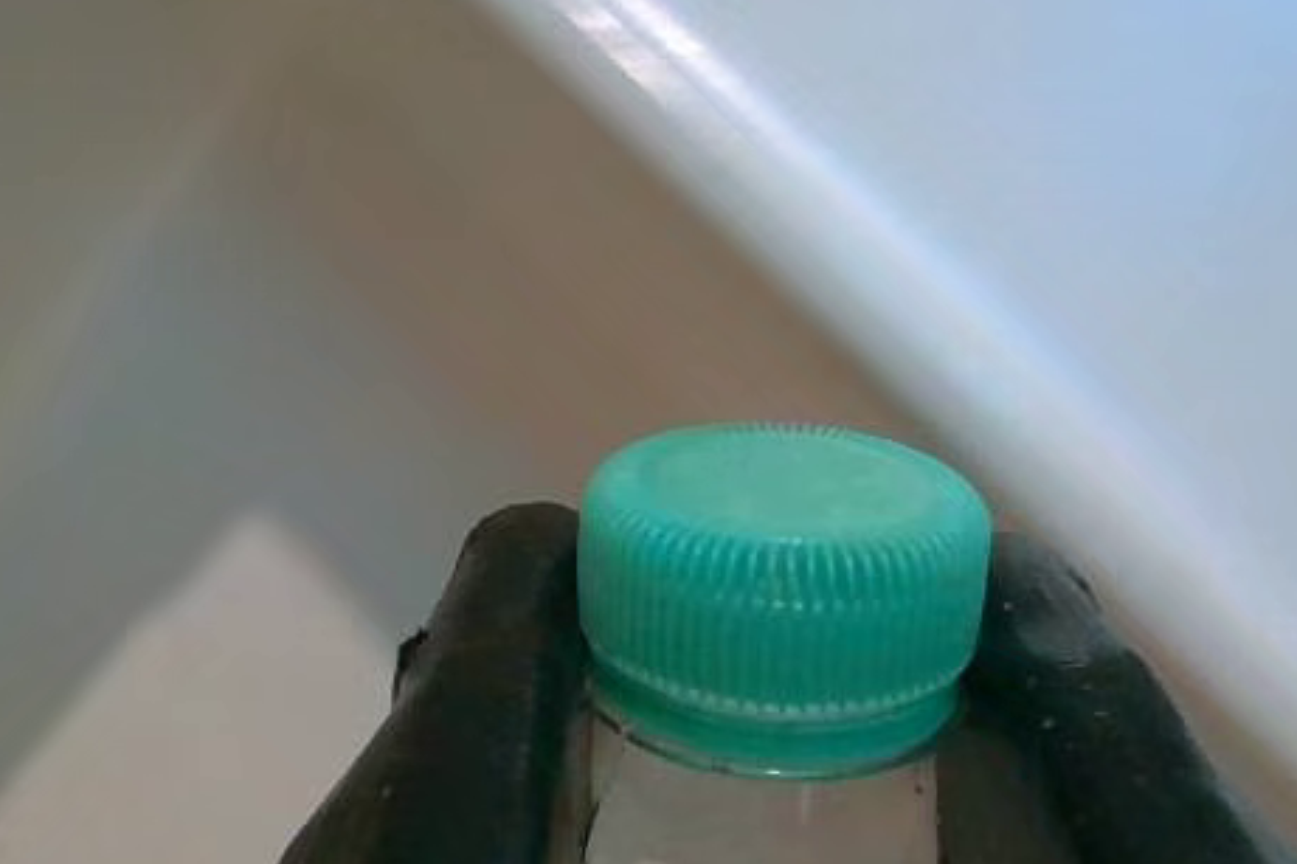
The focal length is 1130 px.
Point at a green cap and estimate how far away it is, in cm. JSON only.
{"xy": [783, 581], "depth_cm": 7.1}
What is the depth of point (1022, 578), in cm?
8.4
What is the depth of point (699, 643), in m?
0.073
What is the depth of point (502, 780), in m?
0.064
